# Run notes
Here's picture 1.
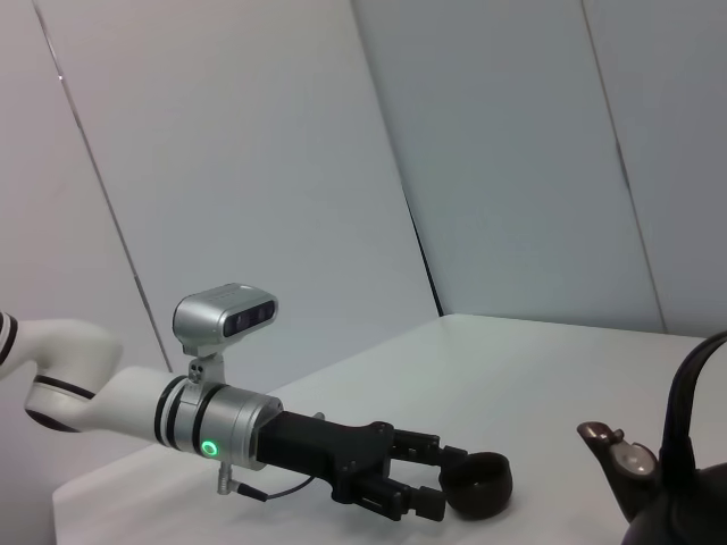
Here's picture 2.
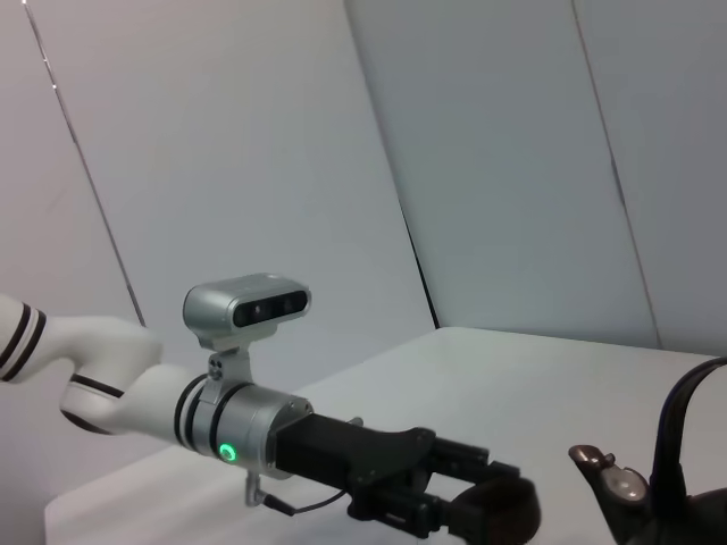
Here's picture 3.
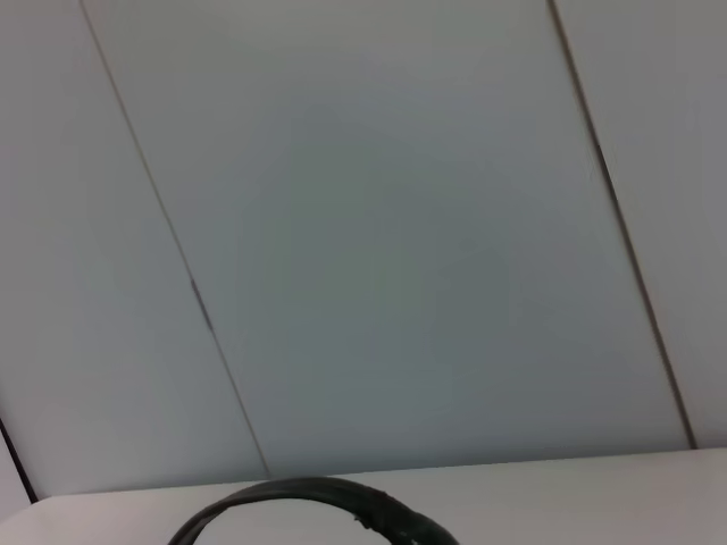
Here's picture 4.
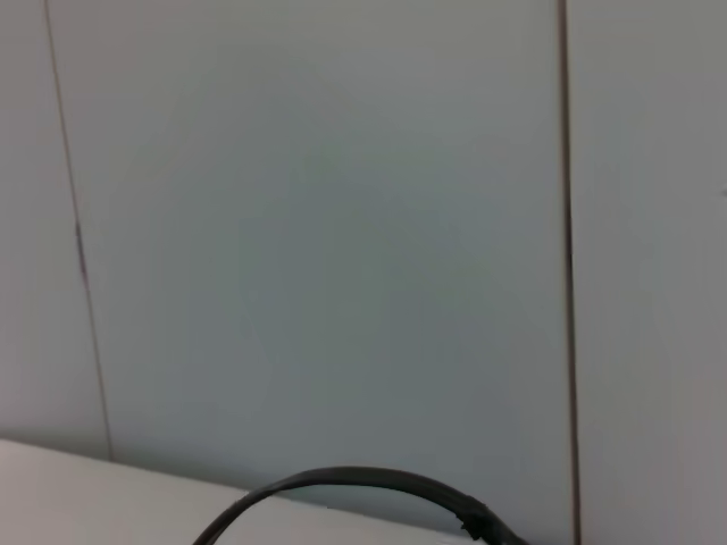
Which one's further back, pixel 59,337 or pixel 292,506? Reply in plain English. I think pixel 59,337.
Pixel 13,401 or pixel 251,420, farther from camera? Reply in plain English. Pixel 13,401 is more distant.
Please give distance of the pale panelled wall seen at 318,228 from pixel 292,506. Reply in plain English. approx 0.198 meters
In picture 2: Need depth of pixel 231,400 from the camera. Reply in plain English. The camera is 0.469 meters from pixel 231,400.
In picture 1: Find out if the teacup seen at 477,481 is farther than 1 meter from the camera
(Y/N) N
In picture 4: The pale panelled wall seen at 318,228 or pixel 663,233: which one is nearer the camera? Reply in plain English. Pixel 663,233 is nearer the lens.
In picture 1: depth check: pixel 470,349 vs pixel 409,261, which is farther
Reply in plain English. Pixel 409,261 is farther.
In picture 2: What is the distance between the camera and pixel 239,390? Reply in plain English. That's 0.477 meters.
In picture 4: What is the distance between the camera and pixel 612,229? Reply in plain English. 0.370 meters or so.
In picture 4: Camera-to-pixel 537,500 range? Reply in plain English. 0.424 meters from the camera.
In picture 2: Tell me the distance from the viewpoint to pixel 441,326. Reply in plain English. It's roughly 1.071 meters from the lens.
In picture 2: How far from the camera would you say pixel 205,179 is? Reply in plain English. 0.894 meters, roughly.
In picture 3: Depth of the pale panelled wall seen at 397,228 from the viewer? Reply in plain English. 0.524 meters or so.
